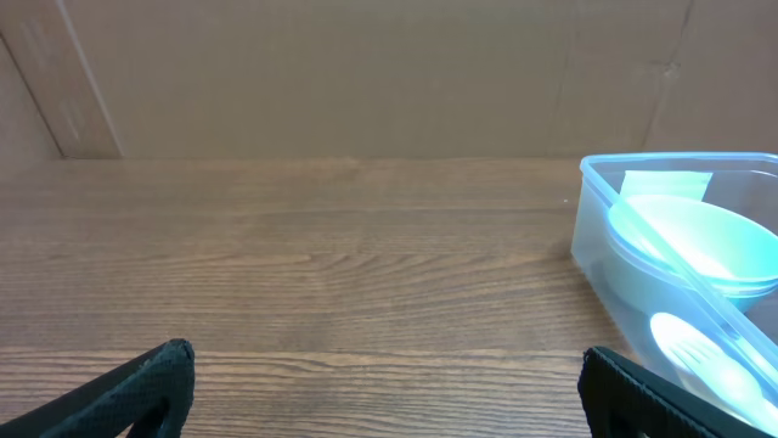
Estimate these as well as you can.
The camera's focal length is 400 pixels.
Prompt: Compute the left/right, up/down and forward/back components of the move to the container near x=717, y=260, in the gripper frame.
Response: Right: 0.281 metres, down: 0.106 metres, forward: 0.215 metres

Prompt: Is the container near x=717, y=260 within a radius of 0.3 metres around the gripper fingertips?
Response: No

